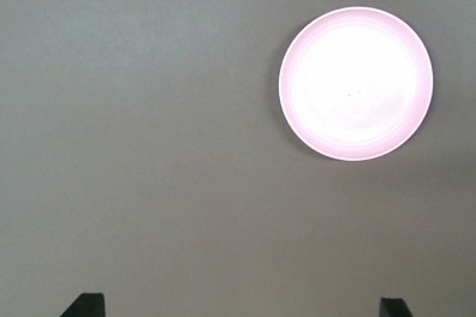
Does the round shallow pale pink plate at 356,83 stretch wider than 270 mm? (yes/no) No.
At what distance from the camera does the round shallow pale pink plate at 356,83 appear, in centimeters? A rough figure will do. Close to 62 cm.
